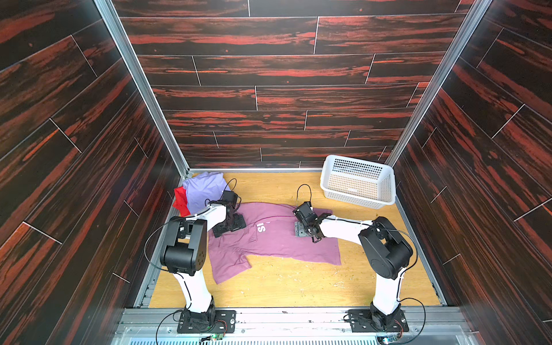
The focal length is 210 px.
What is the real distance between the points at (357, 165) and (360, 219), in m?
0.30
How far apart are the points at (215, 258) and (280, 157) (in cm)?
62.1
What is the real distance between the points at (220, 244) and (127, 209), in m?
0.38
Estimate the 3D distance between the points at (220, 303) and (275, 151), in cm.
77.5
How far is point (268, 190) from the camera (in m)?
1.16
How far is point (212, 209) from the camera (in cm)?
65.9
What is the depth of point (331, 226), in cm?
64.7
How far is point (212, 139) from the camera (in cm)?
108.6
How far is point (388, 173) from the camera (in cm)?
109.1
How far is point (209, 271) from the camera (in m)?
0.88
